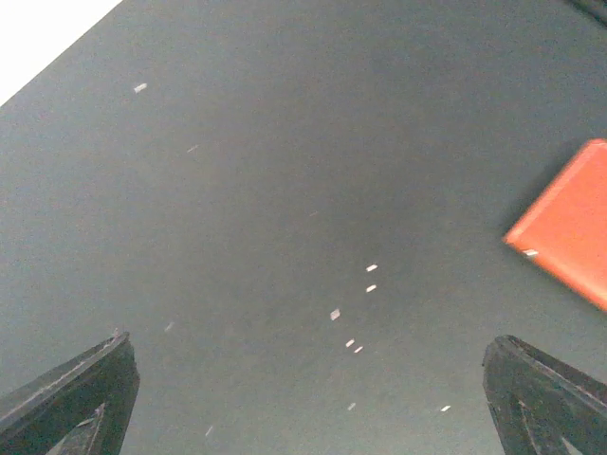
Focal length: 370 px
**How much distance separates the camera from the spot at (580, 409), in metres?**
0.062 m.

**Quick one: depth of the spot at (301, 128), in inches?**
12.1 in.

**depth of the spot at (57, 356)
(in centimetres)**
32.9 cm.

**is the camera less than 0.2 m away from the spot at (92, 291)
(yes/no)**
No.

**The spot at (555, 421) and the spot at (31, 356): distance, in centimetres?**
41.0 cm.

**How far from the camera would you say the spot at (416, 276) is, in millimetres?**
245 mm.

